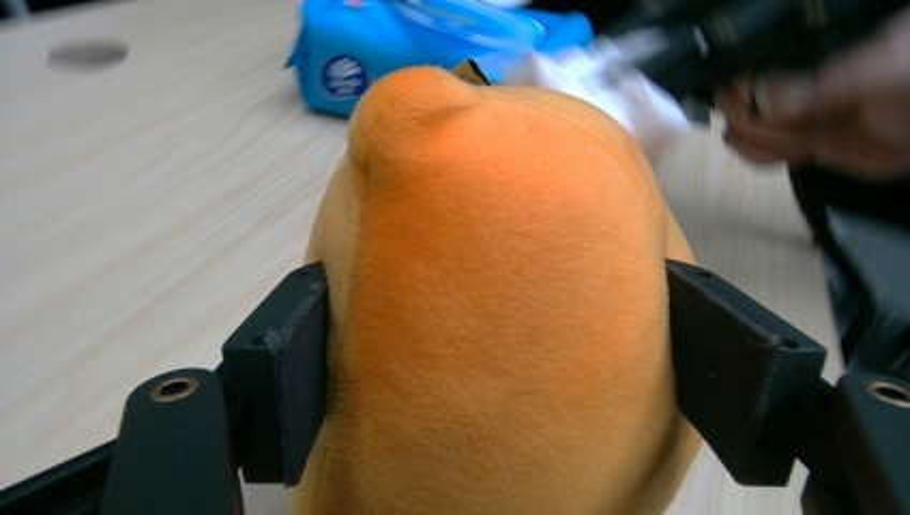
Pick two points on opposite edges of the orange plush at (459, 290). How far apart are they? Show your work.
True size ≈ 6.0 cm
Opposite edges: (329, 290), (666, 290)
Apparent size = 666 - 329 = 337 px
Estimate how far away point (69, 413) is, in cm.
16.0
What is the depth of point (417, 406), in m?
0.073
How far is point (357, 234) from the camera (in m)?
0.081
